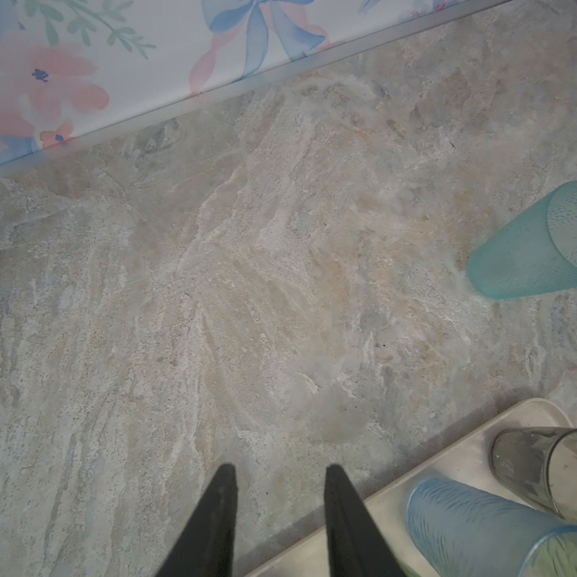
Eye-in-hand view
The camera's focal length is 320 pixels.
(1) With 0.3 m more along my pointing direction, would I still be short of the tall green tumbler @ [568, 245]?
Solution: No.
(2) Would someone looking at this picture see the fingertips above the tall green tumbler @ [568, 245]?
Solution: No.
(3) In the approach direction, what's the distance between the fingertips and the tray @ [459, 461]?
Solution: 15.3 cm.
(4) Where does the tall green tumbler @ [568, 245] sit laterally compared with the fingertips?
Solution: 22.7 cm right.
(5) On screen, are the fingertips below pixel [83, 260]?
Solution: Yes.
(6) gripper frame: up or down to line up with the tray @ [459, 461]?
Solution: Down.
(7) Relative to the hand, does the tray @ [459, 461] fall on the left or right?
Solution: Right.
